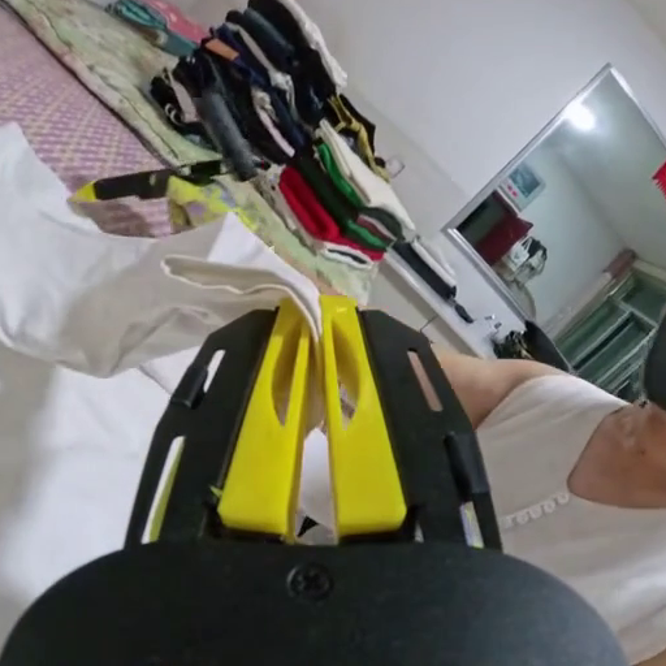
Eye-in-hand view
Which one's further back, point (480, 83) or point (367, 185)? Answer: Point (480, 83)
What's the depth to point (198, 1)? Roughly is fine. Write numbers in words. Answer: One hundred eighty-eight centimetres
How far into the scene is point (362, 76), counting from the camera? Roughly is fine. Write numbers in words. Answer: Two hundred three centimetres
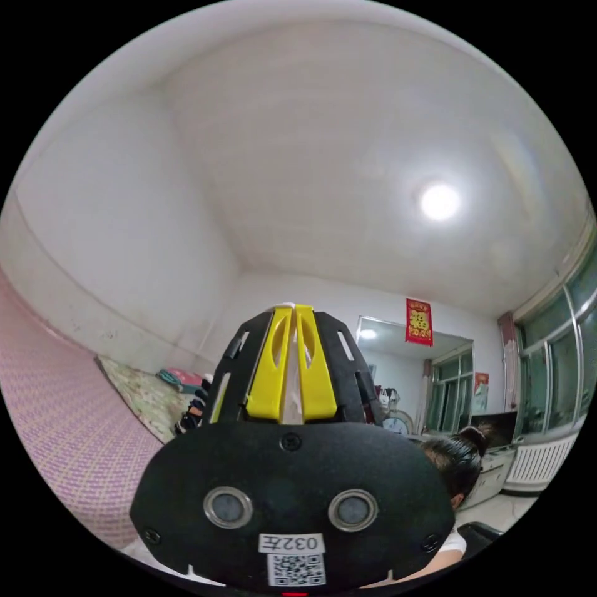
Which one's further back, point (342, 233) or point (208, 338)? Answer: Point (208, 338)
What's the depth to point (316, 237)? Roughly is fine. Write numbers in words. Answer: Two hundred fifty-three centimetres
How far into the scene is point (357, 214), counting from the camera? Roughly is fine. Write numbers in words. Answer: Two hundred centimetres
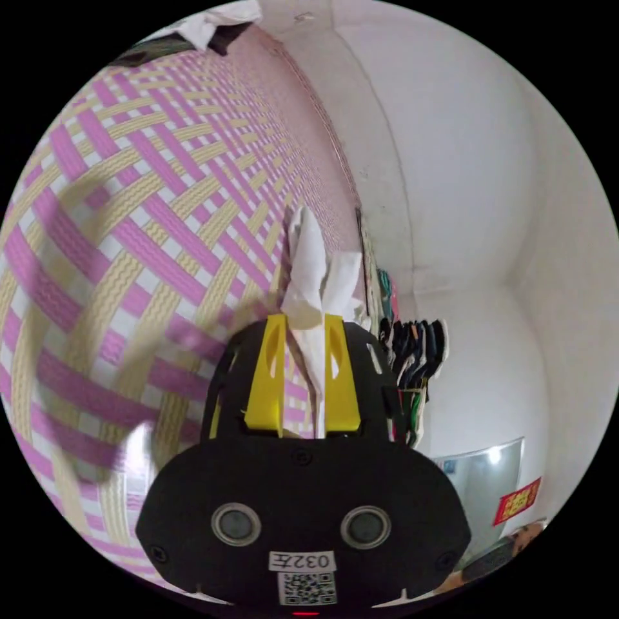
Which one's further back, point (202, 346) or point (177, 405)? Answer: Point (202, 346)
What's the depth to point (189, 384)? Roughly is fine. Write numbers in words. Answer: Thirteen centimetres
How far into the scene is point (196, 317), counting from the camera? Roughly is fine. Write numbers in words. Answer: Fifteen centimetres
